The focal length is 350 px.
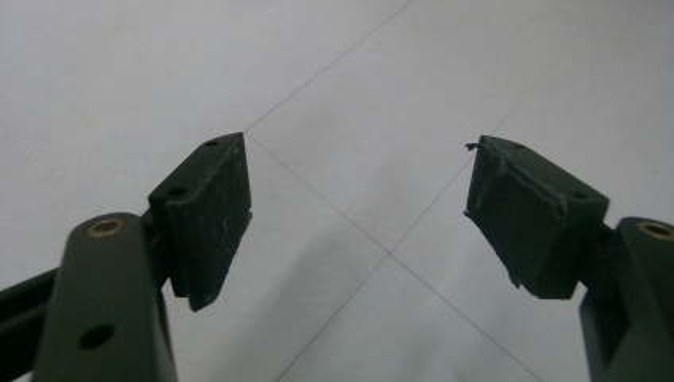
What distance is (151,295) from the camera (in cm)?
6.0

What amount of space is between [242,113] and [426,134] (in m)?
0.095

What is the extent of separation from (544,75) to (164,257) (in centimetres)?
20.2

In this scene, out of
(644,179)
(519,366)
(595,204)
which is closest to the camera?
(595,204)

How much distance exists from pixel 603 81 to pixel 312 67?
0.516 ft

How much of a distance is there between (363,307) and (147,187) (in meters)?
0.113

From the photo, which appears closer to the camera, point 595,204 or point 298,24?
point 595,204

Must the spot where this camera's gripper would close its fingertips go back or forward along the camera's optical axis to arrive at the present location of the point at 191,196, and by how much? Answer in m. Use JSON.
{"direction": "back", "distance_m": 0.031}

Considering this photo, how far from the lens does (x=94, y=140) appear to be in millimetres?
174

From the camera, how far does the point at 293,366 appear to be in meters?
0.125

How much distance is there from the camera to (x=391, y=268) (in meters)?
0.140

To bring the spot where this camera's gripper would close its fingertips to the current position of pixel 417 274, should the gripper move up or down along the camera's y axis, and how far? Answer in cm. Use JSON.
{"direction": "down", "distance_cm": 3.8}

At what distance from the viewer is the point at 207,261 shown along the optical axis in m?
0.084

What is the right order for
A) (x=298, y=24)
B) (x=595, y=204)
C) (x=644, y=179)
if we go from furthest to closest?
1. (x=298, y=24)
2. (x=644, y=179)
3. (x=595, y=204)

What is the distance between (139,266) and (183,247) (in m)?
0.014

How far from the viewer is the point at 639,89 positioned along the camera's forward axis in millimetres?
180

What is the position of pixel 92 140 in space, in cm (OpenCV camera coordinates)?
(-12.4, -2.5, 17.4)

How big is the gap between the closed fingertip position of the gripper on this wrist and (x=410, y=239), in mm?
53

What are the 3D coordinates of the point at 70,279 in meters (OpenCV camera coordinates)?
(-0.048, 0.016, 0.062)

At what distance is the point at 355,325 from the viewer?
0.131 metres

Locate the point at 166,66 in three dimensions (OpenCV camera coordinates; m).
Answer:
(-0.098, -0.072, 0.198)

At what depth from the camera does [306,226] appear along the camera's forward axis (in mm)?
150

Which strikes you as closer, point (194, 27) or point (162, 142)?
point (162, 142)

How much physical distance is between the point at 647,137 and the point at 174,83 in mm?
245

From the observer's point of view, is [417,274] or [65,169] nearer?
[417,274]

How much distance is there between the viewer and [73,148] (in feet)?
0.563

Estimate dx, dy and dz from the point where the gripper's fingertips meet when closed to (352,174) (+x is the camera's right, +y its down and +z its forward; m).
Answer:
(0.002, -0.003, 0.053)
